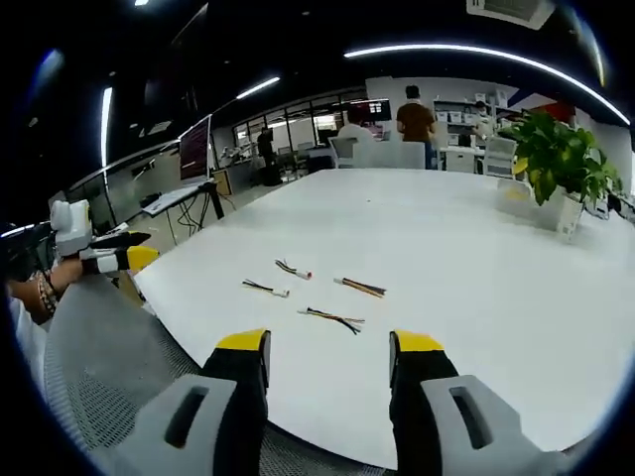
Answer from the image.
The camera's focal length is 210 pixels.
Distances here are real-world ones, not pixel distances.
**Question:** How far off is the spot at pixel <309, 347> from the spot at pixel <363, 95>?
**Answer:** 590.1cm

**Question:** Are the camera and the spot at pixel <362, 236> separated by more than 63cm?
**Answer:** No

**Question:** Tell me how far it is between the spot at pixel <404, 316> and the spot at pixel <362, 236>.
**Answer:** 22.4cm

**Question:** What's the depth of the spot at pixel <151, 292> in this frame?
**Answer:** 34.7cm

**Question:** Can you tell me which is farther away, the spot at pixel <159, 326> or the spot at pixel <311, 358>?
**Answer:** The spot at pixel <159, 326>

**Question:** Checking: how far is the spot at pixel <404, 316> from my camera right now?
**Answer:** 23.6cm

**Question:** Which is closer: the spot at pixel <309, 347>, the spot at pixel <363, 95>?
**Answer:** The spot at pixel <309, 347>

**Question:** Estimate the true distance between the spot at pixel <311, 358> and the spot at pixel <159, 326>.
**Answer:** 28.3cm

